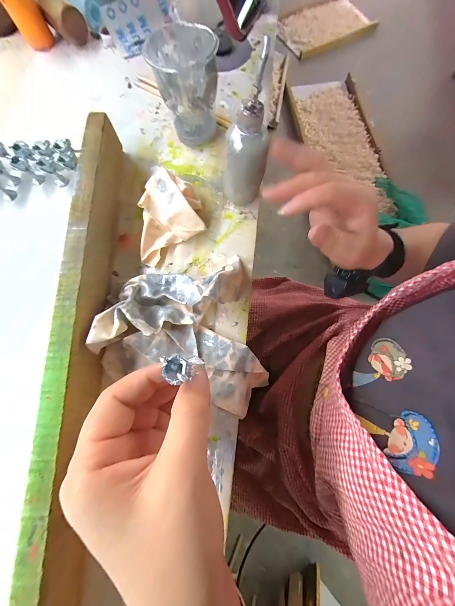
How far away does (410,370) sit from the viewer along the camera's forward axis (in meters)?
0.160

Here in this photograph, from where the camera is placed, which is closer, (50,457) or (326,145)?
(50,457)

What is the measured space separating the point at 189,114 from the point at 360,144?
1641 mm

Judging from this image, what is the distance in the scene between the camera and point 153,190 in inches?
8.70

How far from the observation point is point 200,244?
0.236 m

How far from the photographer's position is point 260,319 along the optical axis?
0.371 metres

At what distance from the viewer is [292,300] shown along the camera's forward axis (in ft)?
1.302

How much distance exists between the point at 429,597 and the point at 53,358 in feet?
0.854

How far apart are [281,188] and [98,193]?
0.168m

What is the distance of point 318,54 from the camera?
179.6 centimetres

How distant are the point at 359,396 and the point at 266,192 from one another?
19.2cm

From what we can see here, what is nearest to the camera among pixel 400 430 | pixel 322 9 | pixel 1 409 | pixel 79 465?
pixel 79 465

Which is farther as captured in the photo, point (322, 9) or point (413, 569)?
point (322, 9)

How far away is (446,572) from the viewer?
0.111 meters

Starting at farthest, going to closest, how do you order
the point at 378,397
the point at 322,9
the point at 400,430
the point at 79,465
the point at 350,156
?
the point at 322,9, the point at 350,156, the point at 378,397, the point at 400,430, the point at 79,465

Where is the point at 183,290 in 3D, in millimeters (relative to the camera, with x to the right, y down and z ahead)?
(-41, -12, 212)

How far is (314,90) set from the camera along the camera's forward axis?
4.785 feet

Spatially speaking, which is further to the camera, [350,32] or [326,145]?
[350,32]

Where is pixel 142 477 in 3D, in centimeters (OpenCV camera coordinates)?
(-3.9, 8.1, 10.4)

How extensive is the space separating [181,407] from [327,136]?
1827mm

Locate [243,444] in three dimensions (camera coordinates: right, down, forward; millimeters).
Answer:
(25, 225, 355)

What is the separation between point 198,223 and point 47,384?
0.591ft

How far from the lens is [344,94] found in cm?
155.2
